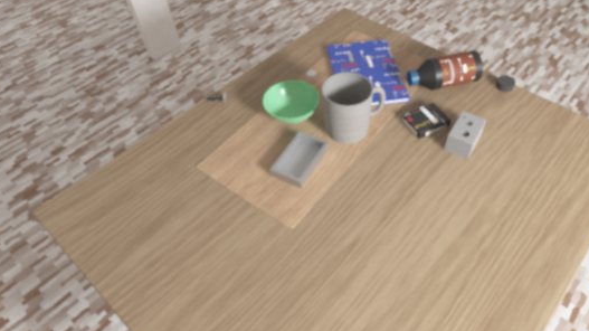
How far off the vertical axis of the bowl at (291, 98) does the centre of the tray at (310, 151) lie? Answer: 4.7 inches
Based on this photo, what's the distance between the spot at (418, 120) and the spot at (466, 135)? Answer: 3.6 inches
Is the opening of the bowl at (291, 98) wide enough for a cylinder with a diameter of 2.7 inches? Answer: Yes
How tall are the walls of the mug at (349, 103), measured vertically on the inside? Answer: 3.6 inches
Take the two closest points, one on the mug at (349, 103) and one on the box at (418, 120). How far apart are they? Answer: 1.7 inches
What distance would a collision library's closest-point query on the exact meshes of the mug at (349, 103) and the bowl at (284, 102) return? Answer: 0.6 inches
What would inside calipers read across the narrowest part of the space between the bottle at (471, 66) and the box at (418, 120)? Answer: 1.3 inches
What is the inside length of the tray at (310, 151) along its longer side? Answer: 3.4 inches
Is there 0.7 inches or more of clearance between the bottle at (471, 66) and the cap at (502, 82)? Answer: Yes
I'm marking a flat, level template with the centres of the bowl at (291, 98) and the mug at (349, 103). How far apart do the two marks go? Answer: 4.3 inches
